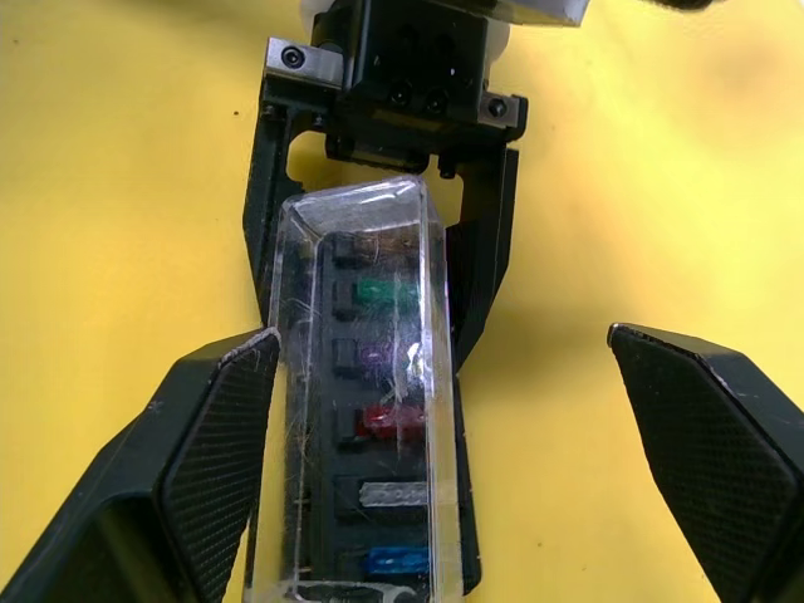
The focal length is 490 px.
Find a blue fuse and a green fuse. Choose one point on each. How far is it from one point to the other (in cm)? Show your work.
Blue fuse: pixel (386, 559), depth ~ 10.3 cm
Green fuse: pixel (372, 292), depth ~ 12.2 cm
Gap across the image ~ 5.7 cm
Depth gap = 12.2 - 10.3 = 1.9 cm
Straight-line distance = sqrt(gap across the image**2 + depth gap**2) = sqrt(5.7**2 + 1.9**2) = 6.0 cm
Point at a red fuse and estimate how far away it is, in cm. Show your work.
Location: (383, 421)
Edge pixels: (360, 424), (425, 419)
Size in the image = sqrt((425 - 360)**2 + (424 - 419)**2) = 65 px
Actual size ~ 1.5 cm
Distance from the camera = focal length * actual size / size in the image = 490 * 1.5 / 65 = 11.3 cm
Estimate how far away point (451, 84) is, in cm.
12.3
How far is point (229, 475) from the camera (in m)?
0.074
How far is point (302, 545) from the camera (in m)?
0.104
